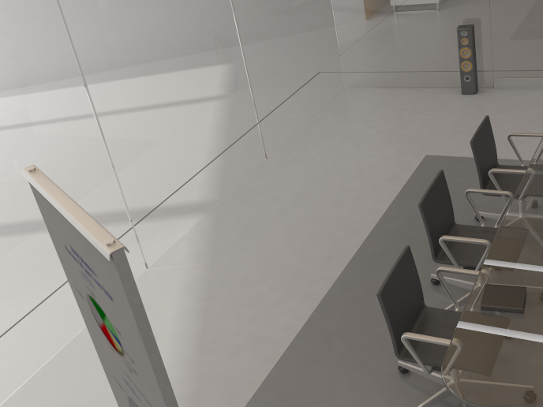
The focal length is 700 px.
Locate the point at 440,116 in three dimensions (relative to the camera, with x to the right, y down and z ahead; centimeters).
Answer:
(167, -86, 687)

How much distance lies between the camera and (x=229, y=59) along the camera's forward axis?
20.0 ft

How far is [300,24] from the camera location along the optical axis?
7.10 meters

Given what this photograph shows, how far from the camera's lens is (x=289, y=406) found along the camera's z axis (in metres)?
3.86

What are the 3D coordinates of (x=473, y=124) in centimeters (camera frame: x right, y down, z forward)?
(191, -75, 656)

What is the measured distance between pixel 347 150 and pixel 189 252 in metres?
1.96

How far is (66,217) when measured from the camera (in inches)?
65.4

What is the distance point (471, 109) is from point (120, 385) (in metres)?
5.53

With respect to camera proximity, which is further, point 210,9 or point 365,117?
point 365,117

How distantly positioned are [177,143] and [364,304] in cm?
207

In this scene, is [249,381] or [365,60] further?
[365,60]

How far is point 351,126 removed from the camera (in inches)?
279

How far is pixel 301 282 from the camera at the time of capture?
487cm

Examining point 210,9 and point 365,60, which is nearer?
point 210,9

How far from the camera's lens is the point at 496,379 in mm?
2763

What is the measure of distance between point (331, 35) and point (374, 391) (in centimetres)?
485

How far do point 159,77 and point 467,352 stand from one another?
131 inches

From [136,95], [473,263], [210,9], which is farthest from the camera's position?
[210,9]

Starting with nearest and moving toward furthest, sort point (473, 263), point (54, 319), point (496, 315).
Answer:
point (496, 315) < point (473, 263) < point (54, 319)

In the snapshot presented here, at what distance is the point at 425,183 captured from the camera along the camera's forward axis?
574 cm

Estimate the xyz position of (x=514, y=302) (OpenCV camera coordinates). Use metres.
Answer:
(1.08, 0.44, 3.09)

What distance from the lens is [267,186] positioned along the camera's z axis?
6268mm

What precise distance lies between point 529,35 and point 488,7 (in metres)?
0.49
